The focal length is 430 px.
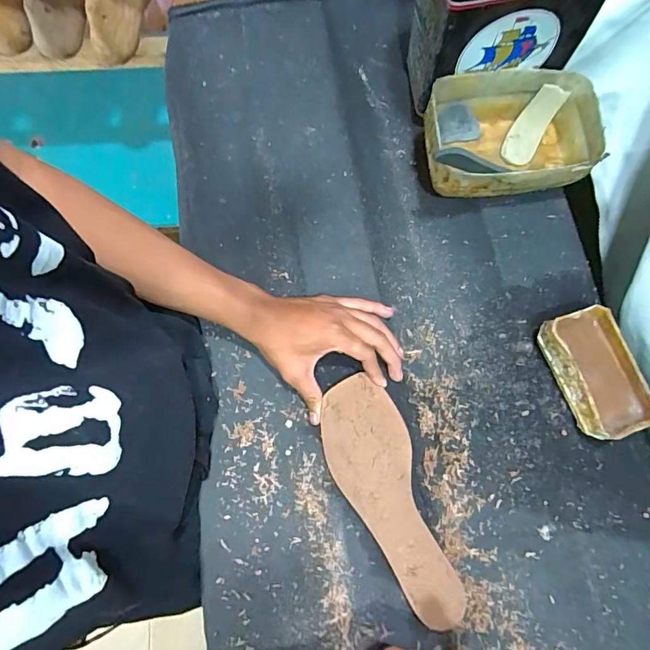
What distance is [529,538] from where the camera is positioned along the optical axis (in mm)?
440

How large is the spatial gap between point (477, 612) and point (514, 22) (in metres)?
0.578

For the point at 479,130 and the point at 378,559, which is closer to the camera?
the point at 378,559

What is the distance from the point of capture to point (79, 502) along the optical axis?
0.834ft

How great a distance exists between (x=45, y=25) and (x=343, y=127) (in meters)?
0.408

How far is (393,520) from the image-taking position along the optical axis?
1.378ft

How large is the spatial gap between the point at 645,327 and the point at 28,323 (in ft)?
2.250

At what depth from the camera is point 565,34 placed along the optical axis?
1.461 ft

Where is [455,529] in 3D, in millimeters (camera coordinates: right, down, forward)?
(134, 209, 445)

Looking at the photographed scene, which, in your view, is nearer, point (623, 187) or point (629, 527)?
point (629, 527)

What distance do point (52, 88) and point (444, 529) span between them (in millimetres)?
1021

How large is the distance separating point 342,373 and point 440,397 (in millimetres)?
115

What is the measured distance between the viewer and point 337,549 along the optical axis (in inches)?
16.91

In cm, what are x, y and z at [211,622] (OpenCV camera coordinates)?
(-10.7, 28.2, 41.2)

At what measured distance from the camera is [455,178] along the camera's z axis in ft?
1.498

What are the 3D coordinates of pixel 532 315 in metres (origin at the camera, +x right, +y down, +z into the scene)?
(0.228, -0.010, 0.477)

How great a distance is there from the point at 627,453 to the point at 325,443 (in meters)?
0.309

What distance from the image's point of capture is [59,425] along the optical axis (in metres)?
0.220

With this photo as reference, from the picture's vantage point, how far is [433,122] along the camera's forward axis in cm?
46.7

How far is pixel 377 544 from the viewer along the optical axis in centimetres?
41.8

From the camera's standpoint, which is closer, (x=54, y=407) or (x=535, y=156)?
(x=54, y=407)

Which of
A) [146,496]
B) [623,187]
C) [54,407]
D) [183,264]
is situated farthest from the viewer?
[623,187]

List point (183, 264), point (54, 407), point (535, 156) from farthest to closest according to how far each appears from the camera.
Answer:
point (535, 156)
point (183, 264)
point (54, 407)
